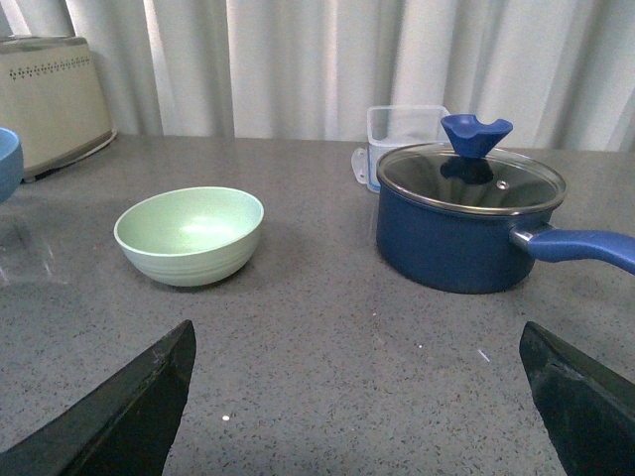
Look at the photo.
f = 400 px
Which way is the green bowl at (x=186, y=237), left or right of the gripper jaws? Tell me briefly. The green bowl at (x=186, y=237)? left.
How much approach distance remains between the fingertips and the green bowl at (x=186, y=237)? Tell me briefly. Around 0.30 m to go.
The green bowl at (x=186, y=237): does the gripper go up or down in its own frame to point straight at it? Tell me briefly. Move the gripper down.
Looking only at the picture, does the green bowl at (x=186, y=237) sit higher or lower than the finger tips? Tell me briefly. In the picture, the green bowl at (x=186, y=237) appears higher than the finger tips.
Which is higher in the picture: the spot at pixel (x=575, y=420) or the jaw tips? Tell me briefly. In the picture, the jaw tips appear higher than the spot at pixel (x=575, y=420).
